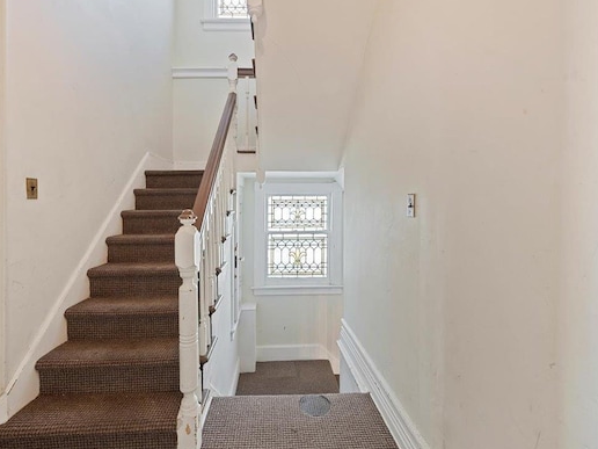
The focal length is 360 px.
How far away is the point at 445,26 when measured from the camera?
125cm

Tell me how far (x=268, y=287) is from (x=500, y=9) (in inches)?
152

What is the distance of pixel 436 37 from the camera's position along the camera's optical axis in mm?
1317

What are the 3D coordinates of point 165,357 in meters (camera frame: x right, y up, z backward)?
(-0.68, -0.67, -1.79)

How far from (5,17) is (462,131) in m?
1.94

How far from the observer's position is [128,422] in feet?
5.00

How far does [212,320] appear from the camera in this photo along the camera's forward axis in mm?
2218

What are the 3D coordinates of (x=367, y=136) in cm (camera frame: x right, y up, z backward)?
(43, 55, -226)

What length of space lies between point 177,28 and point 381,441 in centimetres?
446

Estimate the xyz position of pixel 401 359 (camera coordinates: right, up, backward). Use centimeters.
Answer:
(47, -62, -168)

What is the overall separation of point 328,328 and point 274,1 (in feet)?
12.0

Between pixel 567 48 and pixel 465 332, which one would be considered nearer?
pixel 567 48

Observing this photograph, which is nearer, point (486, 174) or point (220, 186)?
point (486, 174)

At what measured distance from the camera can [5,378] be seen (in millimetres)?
1525

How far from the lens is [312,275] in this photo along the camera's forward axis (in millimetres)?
4568

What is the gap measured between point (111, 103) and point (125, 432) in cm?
224

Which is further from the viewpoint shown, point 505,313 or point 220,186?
point 220,186

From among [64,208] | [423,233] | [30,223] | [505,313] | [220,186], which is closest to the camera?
[505,313]

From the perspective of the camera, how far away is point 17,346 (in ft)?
5.28

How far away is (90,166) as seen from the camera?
92.7 inches

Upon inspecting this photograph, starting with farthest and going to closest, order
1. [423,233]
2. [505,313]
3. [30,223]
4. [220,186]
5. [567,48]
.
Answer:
1. [220,186]
2. [30,223]
3. [423,233]
4. [505,313]
5. [567,48]

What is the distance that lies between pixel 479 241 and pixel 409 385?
82cm

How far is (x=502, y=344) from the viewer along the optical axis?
0.98 meters
